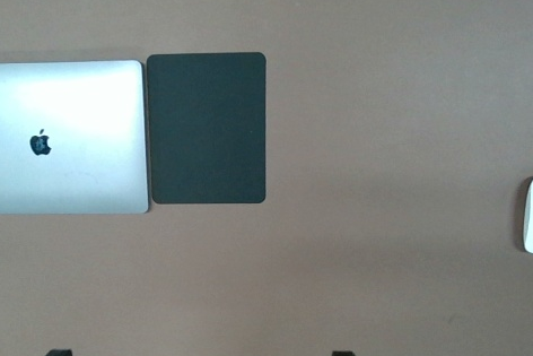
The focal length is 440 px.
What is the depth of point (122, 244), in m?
0.649
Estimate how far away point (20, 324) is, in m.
0.678
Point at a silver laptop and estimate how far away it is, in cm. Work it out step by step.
Location: (38, 138)
Opposite edges: (36, 63), (40, 213)
Span in the image = √((40 − 36)² + (213 − 63)²) = 150 px
True span ≈ 21.0 cm
Depth = focal length × true span / span in the image = 440 × 21.0 / 150 = 61.6 cm
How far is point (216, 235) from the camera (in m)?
0.642
